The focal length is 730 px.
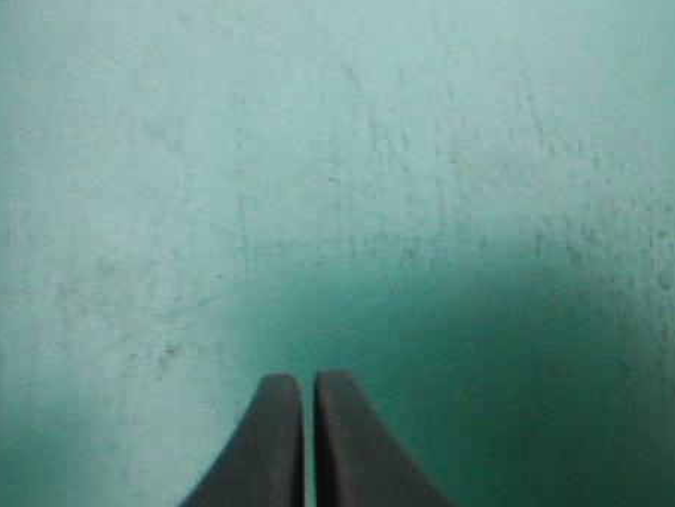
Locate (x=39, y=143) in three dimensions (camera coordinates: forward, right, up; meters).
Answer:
(0.261, -0.108, 0.040)

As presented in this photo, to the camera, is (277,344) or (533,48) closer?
(277,344)

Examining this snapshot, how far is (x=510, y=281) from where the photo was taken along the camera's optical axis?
0.342 metres

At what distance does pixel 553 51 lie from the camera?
1.253 feet

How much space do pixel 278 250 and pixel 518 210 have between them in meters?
0.124

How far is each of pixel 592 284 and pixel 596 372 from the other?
0.136 feet

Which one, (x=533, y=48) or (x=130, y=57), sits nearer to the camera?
(x=130, y=57)

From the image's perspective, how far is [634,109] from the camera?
1.309 feet

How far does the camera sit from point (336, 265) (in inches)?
12.00

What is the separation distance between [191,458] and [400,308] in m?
0.106

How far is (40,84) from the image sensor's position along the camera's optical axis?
10.45 inches

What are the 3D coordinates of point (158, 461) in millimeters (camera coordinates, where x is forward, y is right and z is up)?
(258, -63, -73)

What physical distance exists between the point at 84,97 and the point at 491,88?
0.629 feet

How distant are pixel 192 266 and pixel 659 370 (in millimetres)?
235

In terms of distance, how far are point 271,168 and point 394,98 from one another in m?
0.072

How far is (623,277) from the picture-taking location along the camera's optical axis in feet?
1.218

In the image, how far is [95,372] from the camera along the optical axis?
255 mm

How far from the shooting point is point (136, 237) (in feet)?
0.886

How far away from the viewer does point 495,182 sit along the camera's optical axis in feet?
1.144

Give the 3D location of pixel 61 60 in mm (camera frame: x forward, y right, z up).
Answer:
(271, -103, 73)
